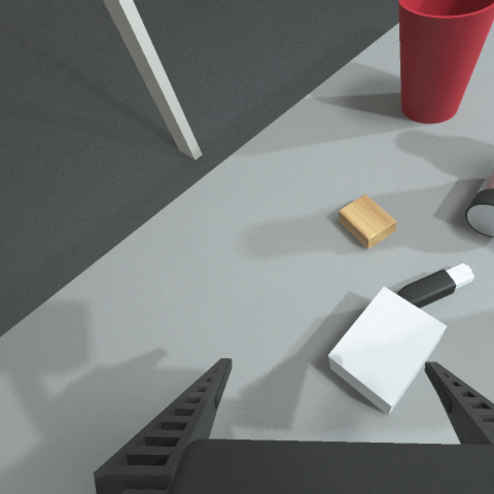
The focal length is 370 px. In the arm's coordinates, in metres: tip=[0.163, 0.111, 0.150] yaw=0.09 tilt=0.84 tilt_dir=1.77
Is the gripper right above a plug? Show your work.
Plug: pixel (436, 285)
Going straight down, the gripper lands at: (336, 404)
Error right in the image ≈ 0.067 m
Error up in the image ≈ 0.069 m
Image right, in the arm's axes = (cos(yaw), sin(yaw)) = (cos(0.09), sin(0.09)) = (0.996, 0.090)
Image up, in the arm's axes = (-sin(yaw), cos(yaw)) = (-0.090, 0.996)
Move = error right × image right + error up × image up = 0.067 × (0.996, 0.090) + 0.069 × (-0.090, 0.996) = (0.061, 0.075) m
Target = tip + move = (0.163, 0.111) + (0.061, 0.075) = (0.224, 0.186) m
Length of the move = √(0.061² + 0.075²) = 0.097 m
Lined up (within 0.02 m)? 0.097 ≥ 0.02, so no
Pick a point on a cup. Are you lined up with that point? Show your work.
Cup: pixel (439, 54)
Going straight down, the gripper lands at: (336, 404)
Error right in the image ≈ 0.092 m
Error up in the image ≈ 0.239 m
Image right, in the arm's axes = (cos(yaw), sin(yaw)) = (cos(0.09), sin(0.09)) = (0.996, 0.090)
Image up, in the arm's axes = (-sin(yaw), cos(yaw)) = (-0.090, 0.996)
Move = error right × image right + error up × image up = 0.092 × (0.996, 0.090) + 0.239 × (-0.090, 0.996) = (0.070, 0.246) m
Target = tip + move = (0.163, 0.111) + (0.070, 0.246) = (0.233, 0.357) m
Length of the move = √(0.070² + 0.246²) = 0.256 m
Lined up (within 0.02 m)? 0.256 ≥ 0.02, so no
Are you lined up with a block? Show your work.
Block: pixel (386, 349)
Going straight down, the gripper lands at: (336, 404)
Error right in the image ≈ 0.029 m
Error up in the image ≈ 0.024 m
Image right, in the arm's axes = (cos(yaw), sin(yaw)) = (cos(0.09), sin(0.09)) = (0.996, 0.090)
Image up, in the arm's axes = (-sin(yaw), cos(yaw)) = (-0.090, 0.996)
Move = error right × image right + error up × image up = 0.029 × (0.996, 0.090) + 0.024 × (-0.090, 0.996) = (0.027, 0.027) m
Target = tip + move = (0.163, 0.111) + (0.027, 0.027) = (0.190, 0.138) m
Length of the move = √(0.027² + 0.027²) = 0.038 m
Lined up (within 0.02 m)? 0.038 ≥ 0.02, so no
